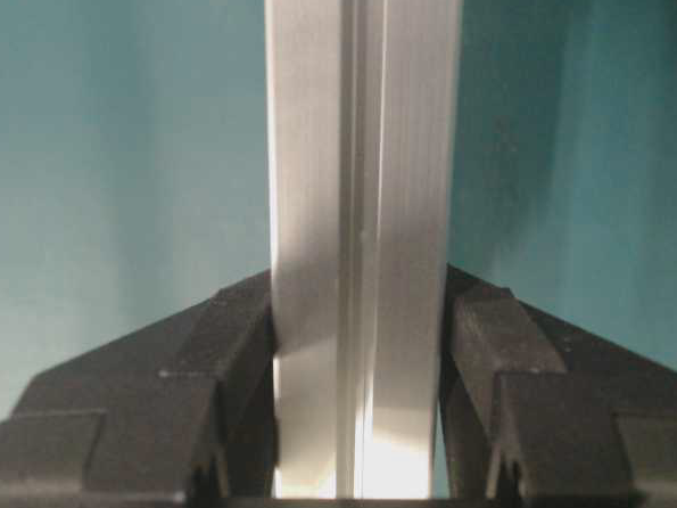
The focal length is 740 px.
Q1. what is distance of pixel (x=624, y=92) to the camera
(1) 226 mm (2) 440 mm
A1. 1

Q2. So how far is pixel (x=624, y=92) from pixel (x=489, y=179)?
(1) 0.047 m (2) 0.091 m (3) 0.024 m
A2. 1

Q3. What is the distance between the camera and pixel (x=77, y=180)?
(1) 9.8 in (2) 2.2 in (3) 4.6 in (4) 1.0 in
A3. 1

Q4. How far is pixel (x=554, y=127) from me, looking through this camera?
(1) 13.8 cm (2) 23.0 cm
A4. 2

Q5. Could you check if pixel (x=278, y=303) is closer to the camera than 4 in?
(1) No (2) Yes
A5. 1

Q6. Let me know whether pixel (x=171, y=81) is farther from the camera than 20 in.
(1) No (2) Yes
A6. 1

